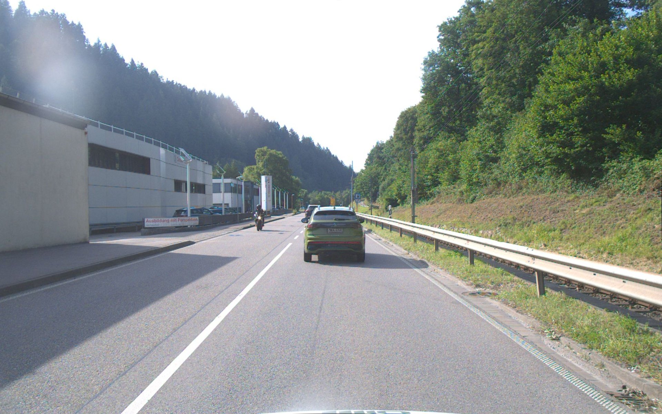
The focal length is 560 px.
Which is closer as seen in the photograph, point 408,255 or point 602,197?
point 408,255

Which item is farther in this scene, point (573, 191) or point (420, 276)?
point (573, 191)

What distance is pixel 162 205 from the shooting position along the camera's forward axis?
5339cm

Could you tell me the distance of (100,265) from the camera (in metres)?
13.4

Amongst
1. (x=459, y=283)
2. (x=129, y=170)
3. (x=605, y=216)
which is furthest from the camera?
(x=129, y=170)

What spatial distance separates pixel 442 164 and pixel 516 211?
1508 inches

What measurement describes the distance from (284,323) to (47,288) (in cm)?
570

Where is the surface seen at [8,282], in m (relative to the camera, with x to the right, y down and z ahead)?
(-6.00, 1.37, 10.17)

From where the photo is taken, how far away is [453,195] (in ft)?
209

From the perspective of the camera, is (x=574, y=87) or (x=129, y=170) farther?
(x=129, y=170)

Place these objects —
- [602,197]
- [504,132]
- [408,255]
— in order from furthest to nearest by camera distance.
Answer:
[504,132] > [602,197] > [408,255]

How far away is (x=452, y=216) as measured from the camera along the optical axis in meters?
50.9

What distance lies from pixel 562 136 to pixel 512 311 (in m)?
25.2

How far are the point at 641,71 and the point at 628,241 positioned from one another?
444 inches

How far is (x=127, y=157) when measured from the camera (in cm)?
4497

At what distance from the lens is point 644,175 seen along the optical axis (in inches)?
997

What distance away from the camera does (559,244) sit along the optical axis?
79.8 ft

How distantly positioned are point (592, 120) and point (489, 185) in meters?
20.2

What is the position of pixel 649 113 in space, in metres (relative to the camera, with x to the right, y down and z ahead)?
(16.12, -4.43, 28.66)

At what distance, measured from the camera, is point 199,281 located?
1153 centimetres

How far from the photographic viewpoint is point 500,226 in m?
32.8

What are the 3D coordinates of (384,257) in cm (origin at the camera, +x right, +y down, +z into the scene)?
(151, 159, 1731)

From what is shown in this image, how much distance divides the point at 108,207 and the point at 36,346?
36.6 metres
